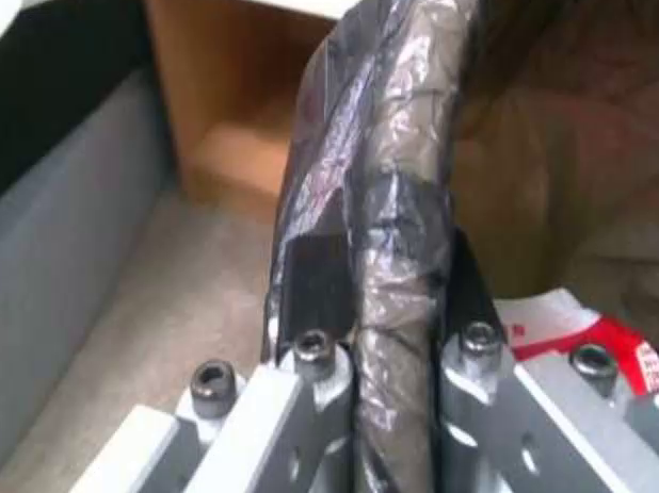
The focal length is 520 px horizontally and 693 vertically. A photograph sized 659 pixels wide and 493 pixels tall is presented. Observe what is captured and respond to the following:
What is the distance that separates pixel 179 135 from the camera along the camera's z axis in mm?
702

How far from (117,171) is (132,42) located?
12.9cm

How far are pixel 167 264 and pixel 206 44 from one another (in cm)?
23.2

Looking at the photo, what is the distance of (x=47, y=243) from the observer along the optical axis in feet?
1.97

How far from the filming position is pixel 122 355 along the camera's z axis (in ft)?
2.00

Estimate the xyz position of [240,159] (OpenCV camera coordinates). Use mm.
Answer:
(-126, -93, 729)

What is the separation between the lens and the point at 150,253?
2.294 feet

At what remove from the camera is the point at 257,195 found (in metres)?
0.70

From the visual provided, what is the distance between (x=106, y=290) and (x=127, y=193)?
10.0 centimetres

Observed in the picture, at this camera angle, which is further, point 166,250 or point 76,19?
point 166,250

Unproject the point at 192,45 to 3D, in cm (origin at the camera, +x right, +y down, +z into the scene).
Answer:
(-18.2, -20.1, 67.8)

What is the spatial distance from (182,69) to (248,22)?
0.490 ft

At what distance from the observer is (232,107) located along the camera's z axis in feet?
2.60

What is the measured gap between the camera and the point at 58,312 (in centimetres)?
62.8

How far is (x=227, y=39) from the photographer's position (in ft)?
2.43

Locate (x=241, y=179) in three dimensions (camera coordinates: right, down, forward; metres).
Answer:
(-0.120, -0.069, 0.704)

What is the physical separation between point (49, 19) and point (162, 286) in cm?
26.9

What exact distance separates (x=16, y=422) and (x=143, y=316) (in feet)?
0.53

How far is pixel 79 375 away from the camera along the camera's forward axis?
0.60 meters
